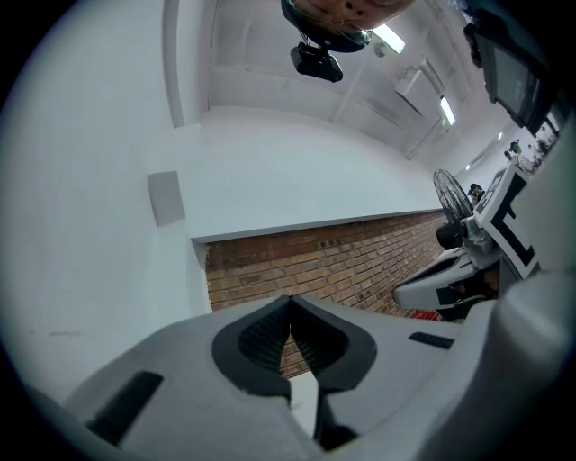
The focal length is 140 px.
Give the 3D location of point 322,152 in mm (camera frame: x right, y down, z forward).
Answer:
(332, -757, 1191)

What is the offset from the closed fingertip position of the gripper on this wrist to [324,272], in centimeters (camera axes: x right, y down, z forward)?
(22.1, 21.4, 71.7)

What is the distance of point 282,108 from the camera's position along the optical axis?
58.98 inches

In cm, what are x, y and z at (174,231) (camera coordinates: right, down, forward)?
(-50.6, 0.6, 49.7)

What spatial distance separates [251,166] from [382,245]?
125.5cm

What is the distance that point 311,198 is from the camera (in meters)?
0.86

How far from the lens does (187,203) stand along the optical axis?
562 mm

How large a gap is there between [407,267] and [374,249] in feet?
1.54

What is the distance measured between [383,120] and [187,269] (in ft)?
11.60

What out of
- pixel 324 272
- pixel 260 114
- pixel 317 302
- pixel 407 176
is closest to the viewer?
pixel 317 302

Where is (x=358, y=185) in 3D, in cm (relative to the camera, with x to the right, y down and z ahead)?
(62.6, -40.7, 110.0)

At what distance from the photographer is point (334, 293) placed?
77.8 cm

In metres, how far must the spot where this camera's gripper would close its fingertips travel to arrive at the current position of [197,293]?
0.62

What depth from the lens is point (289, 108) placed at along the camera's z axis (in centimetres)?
151.8

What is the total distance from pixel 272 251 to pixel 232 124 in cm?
126.3

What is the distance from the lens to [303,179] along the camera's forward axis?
3.013 ft

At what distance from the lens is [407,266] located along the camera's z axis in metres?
1.05

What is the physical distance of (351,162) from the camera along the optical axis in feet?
4.17

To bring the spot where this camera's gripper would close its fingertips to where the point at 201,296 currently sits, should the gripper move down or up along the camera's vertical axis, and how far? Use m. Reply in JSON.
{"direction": "down", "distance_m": 0.257}

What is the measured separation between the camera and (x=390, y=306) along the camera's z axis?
2.688ft

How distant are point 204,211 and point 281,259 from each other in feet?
1.65

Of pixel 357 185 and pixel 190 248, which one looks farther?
pixel 357 185

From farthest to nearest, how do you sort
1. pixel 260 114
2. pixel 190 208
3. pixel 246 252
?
1. pixel 260 114
2. pixel 246 252
3. pixel 190 208

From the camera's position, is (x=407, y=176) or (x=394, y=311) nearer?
(x=394, y=311)

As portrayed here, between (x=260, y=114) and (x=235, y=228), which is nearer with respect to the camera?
(x=235, y=228)

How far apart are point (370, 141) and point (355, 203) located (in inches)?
76.61

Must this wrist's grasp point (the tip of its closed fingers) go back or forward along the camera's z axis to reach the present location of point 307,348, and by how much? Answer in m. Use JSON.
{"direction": "back", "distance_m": 0.030}
